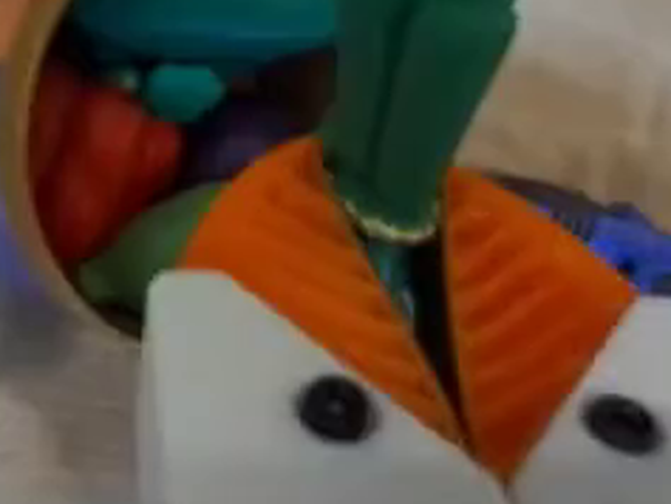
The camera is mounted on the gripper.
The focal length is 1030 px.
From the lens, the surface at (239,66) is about 0.330 meters away.
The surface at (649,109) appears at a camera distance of 0.597 meters.
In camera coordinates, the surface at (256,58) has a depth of 0.323 meters.
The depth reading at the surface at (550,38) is 0.542 meters.
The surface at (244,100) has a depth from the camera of 0.347 meters.
